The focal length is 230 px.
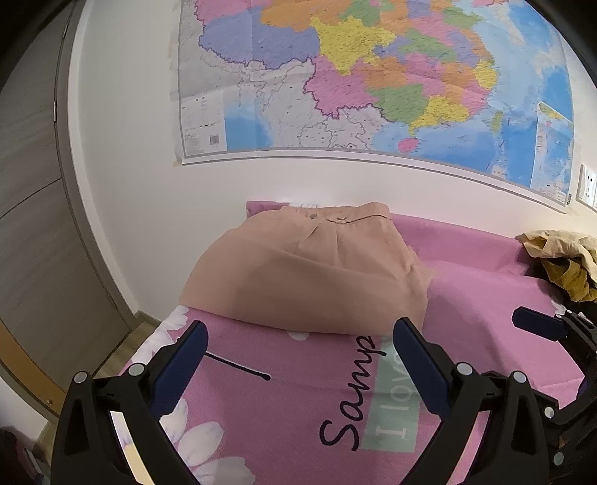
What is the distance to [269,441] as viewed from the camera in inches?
5.39

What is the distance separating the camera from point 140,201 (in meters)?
0.560

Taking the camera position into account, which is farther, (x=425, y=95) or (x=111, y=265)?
(x=111, y=265)

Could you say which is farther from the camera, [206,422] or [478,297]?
[478,297]

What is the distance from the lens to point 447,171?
0.314 metres

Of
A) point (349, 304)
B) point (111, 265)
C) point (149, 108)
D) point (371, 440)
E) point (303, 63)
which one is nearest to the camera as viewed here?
point (371, 440)

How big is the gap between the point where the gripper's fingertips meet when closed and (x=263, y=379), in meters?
0.105

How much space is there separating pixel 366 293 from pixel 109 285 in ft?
3.596

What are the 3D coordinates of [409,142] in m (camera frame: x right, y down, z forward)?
(0.183, -0.187, 0.314)

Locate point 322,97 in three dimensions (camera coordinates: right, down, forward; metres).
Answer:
(0.039, -0.269, 0.321)

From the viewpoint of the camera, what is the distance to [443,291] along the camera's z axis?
0.899ft

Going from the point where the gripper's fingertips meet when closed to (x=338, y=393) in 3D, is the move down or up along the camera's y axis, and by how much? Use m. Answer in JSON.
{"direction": "down", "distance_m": 0.087}

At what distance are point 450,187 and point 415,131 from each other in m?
0.115

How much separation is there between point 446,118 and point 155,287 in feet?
3.320

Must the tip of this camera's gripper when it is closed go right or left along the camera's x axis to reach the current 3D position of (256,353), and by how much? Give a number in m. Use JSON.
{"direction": "left", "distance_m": 0.044}

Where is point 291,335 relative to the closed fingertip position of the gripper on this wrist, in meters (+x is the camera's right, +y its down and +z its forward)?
(-0.008, 0.051, 0.104)

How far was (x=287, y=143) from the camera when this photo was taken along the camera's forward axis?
38.3cm

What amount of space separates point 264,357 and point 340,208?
279 mm

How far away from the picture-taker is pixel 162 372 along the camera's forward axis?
0.065 m

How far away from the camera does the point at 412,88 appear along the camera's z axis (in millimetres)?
262

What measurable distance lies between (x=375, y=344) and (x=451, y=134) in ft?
1.131

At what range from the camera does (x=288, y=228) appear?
358mm

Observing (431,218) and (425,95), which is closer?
(425,95)

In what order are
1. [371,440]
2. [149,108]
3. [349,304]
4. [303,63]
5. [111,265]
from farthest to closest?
1. [111,265]
2. [149,108]
3. [303,63]
4. [349,304]
5. [371,440]

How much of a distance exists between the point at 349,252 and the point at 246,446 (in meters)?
0.251

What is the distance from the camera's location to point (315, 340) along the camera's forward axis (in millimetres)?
229

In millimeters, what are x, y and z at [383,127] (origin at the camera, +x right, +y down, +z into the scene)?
(138, -212, 316)
